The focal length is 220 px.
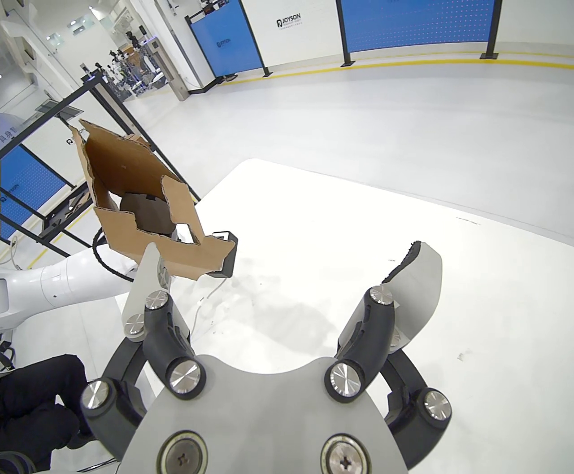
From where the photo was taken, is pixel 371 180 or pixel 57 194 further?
pixel 57 194

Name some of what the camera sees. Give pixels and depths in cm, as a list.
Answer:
- carton [133,193]: 21.1 cm

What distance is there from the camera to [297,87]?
271.6 cm

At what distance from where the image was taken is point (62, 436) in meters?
0.66

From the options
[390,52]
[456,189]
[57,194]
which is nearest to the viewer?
[456,189]

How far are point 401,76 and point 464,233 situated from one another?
2506mm

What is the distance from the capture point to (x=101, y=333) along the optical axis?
1.45 m

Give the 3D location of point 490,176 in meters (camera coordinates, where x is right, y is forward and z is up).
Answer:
(1.223, 1.104, 0.324)

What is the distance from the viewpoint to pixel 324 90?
7.886ft

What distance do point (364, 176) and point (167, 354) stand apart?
5.173ft

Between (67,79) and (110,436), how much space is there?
5.93 metres

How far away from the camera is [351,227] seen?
0.44 meters

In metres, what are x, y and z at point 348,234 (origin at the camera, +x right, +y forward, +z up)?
(0.150, 0.433, -0.003)

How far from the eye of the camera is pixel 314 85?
8.454 feet

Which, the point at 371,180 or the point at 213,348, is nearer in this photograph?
the point at 213,348

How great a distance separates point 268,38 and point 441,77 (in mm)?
2379

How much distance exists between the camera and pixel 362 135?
1701 millimetres

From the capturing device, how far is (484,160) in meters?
1.17
